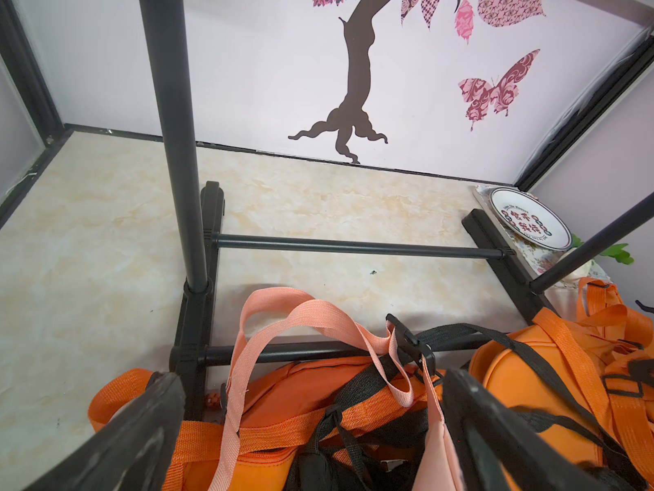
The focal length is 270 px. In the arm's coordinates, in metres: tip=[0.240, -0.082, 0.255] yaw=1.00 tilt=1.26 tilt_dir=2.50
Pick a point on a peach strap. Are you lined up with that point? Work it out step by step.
Peach strap: at (311, 312)
Going straight down, the gripper lands at: (261, 468)
Gap right in the picture ~ 0.039 m
Gap up in the picture ~ 0.130 m
Picture right, in the arm's axes = (cos(yaw), sin(yaw)) = (cos(1.00), sin(1.00)) = (0.540, 0.841)
Picture up, in the arm's axes = (-sin(yaw), cos(yaw)) = (-0.841, 0.540)
Move = gap right * picture right + gap up * picture up = 0.039 * (0.540, 0.841) + 0.130 * (-0.841, 0.540) = (-0.088, 0.103) m
Target = tip + move = (0.240, -0.082) + (-0.088, 0.103) = (0.152, 0.021) m
Length of the move = sqrt((-0.088)**2 + 0.103**2) = 0.135 m
Lined up (within 0.02 m)? 0.135 >= 0.02, so no
